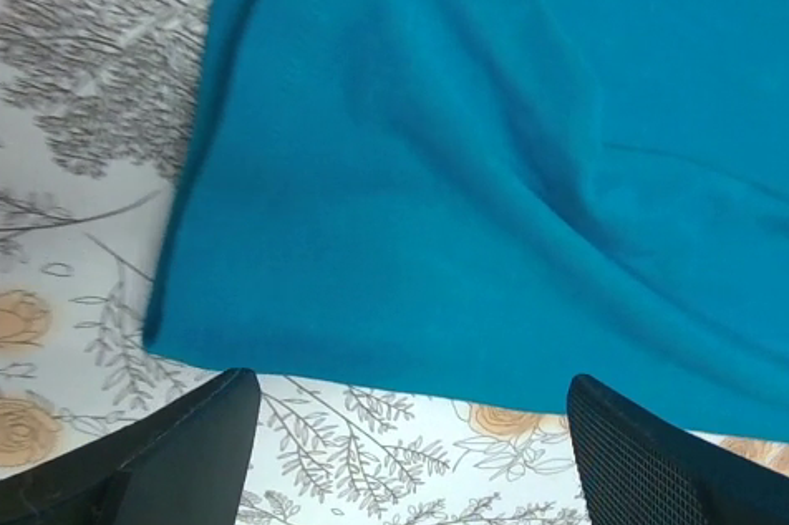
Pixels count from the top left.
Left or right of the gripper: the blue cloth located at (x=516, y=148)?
right
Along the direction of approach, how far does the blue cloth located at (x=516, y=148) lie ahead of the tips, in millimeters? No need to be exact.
about 84mm
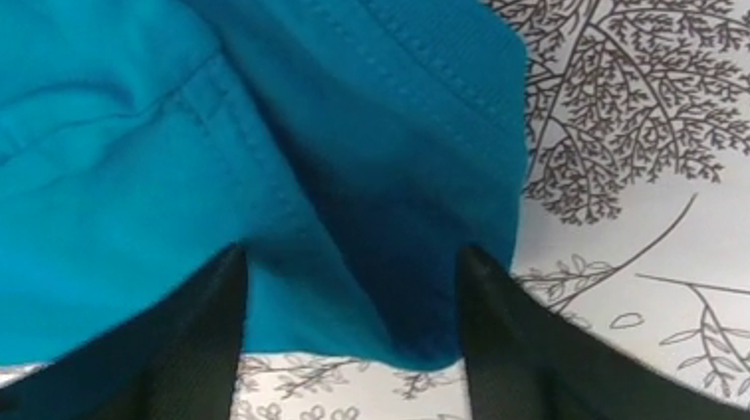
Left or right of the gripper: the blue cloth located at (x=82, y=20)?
left
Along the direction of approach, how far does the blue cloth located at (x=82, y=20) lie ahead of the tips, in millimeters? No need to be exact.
about 23mm
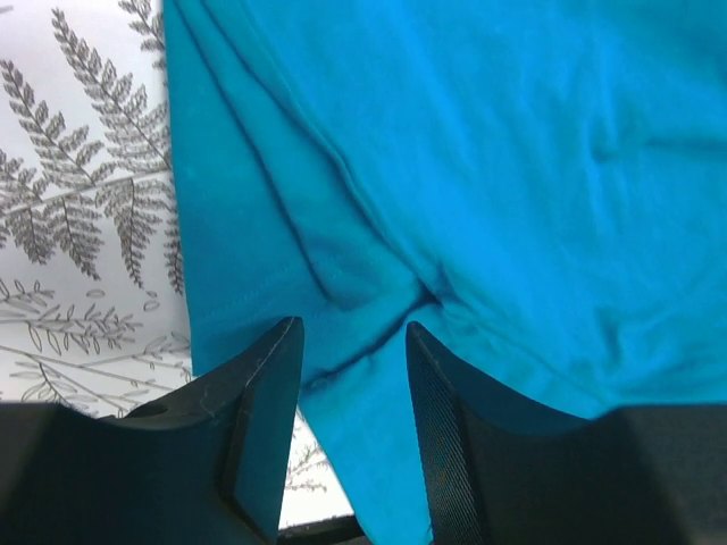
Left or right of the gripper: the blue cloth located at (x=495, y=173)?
right
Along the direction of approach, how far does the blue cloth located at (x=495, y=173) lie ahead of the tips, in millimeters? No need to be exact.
about 58mm
